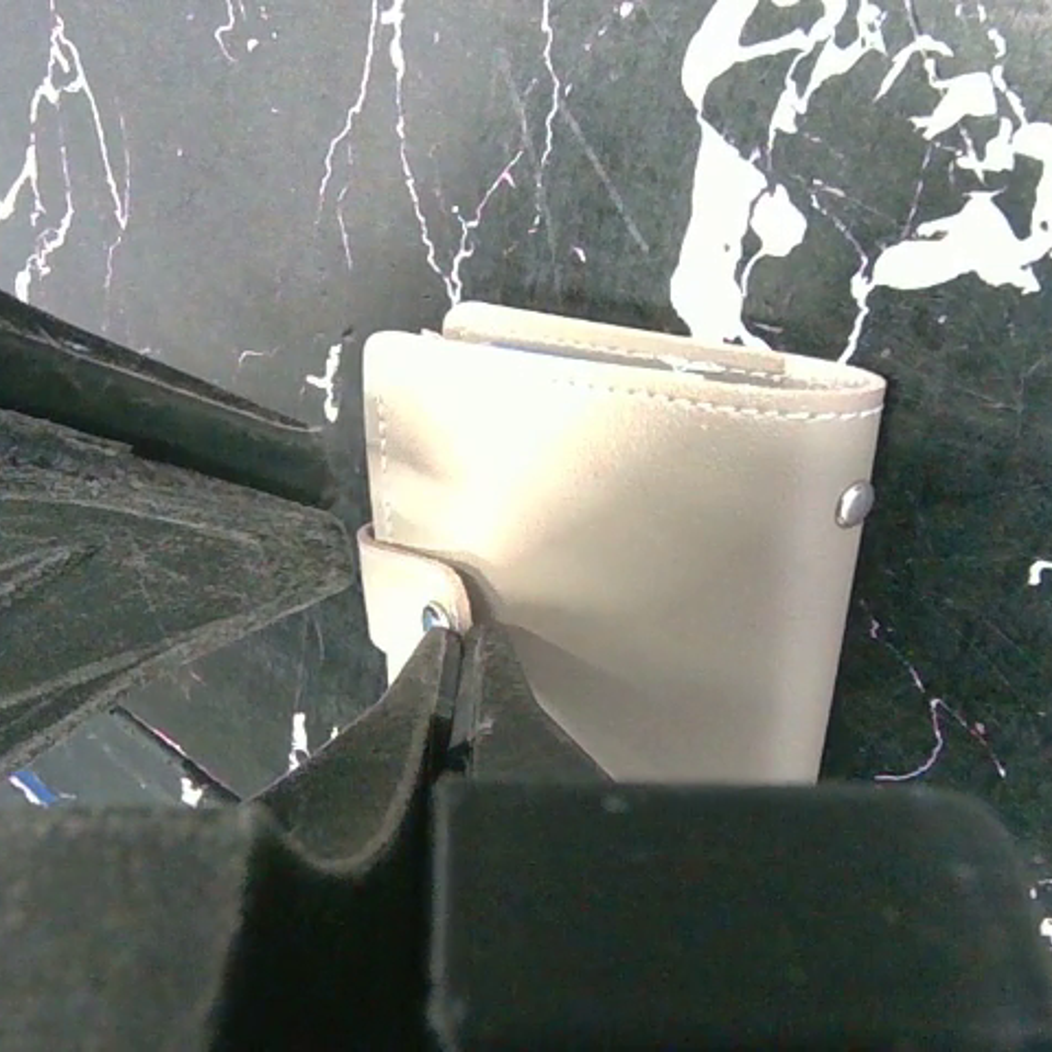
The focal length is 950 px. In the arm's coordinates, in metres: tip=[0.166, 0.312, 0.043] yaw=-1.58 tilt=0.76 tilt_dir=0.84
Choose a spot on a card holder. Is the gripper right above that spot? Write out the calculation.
Card holder: pixel (623, 470)
Spot straight below the gripper: (559, 583)
Gap right in the image ~ 0.022 m
Gap up in the image ~ 0.031 m
Image right, in the arm's axes = (cos(yaw), sin(yaw)) = (cos(-1.58), sin(-1.58)) = (-0.009, -1.000)
Image up, in the arm's axes = (-sin(yaw), cos(yaw)) = (1.000, -0.009)
Move = gap right * image right + gap up * image up = 0.022 * (-0.009, -1.000) + 0.031 * (1.000, -0.009) = (0.031, -0.022) m
New position = tip + move = (0.166, 0.312) + (0.031, -0.022) = (0.197, 0.290) m
Length of the move = sqrt(0.031**2 + (-0.022)**2) = 0.038 m
Lined up (within 0.02 m)? 0.038 >= 0.02, so no
